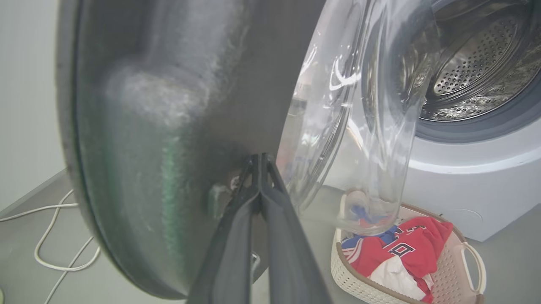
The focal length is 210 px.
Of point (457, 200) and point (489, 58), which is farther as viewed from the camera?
point (489, 58)

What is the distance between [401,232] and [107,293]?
0.76 metres

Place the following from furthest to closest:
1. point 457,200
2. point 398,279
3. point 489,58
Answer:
point 489,58 > point 457,200 > point 398,279

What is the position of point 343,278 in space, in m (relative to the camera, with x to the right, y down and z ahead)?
(0.167, 0.293, 0.457)

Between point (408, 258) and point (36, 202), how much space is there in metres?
1.18

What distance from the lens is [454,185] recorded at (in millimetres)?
520

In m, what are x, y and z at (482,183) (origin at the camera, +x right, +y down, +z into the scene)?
(0.526, 0.090, 0.486)

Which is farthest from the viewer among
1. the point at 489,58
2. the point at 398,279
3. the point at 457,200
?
the point at 489,58

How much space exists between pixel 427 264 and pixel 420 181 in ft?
0.67

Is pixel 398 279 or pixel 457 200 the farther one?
pixel 457 200

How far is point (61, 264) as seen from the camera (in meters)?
0.55

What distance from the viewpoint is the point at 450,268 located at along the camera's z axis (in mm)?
470

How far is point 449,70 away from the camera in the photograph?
699 mm

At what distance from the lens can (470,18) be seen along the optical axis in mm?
598

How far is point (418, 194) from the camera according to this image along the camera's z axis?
1.900ft

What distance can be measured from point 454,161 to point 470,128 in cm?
9.2

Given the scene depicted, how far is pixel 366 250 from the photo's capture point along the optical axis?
0.48 meters

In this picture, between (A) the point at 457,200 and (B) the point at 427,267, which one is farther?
(A) the point at 457,200

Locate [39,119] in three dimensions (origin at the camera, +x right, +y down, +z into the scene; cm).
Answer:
(-78.3, -9.4, 67.2)

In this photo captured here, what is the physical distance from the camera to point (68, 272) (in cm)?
53.9

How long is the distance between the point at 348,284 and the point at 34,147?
1072 millimetres

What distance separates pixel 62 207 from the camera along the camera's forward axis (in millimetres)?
691

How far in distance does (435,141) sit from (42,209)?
4.035 ft
